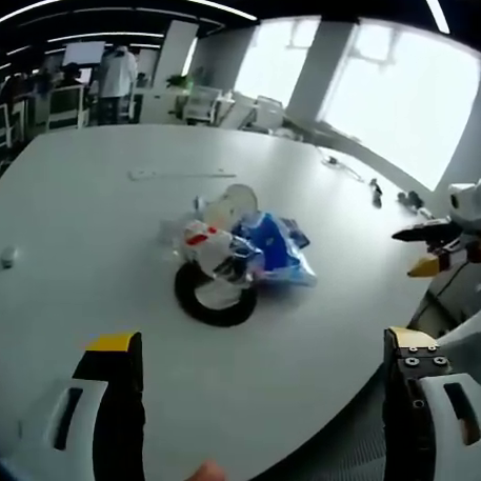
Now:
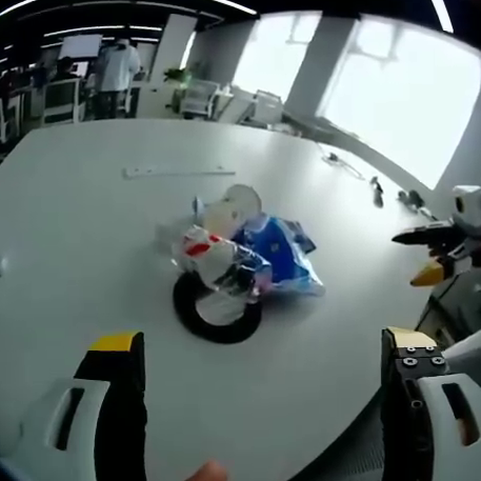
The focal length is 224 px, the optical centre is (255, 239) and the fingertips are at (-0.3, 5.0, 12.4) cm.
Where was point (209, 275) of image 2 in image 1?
[208, 263]
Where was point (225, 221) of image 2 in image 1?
[223, 217]
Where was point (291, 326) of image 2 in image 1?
[285, 312]
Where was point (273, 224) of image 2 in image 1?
[268, 220]
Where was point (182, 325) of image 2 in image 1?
[182, 310]
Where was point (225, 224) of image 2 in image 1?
[223, 220]
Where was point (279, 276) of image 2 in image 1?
[272, 265]
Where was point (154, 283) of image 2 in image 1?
[156, 274]
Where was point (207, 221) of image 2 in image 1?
[207, 216]
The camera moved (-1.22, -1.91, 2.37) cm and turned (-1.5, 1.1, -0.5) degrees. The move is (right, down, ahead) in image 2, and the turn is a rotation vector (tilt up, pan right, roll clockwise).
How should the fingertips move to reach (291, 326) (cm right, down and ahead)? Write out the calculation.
Match in image 1: (285, 312)
Lens distortion: too large to triangulate
Depth by eye ≈ 28.0 cm
Right of the camera ≈ 4.7 cm
Down from the camera ≈ 11.7 cm
From the fingertips = (right, down, depth) - fingertips = (4.7, 11.7, 28.0) - (-0.3, 5.0, 12.4) = (5.0, 6.7, 15.6) cm
If I closed now, would that point be between the fingertips? no
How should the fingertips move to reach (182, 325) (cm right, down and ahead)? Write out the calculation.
Match in image 1: (182, 310)
Lens distortion: too large to triangulate
Depth by eye ≈ 23.4 cm
Right of the camera ≈ -8.4 cm
Down from the camera ≈ 9.9 cm
From the fingertips = (right, down, depth) - fingertips = (-8.4, 9.9, 23.4) - (-0.3, 5.0, 12.4) = (-8.1, 4.9, 11.0) cm
If I closed now, would that point be between the fingertips? no
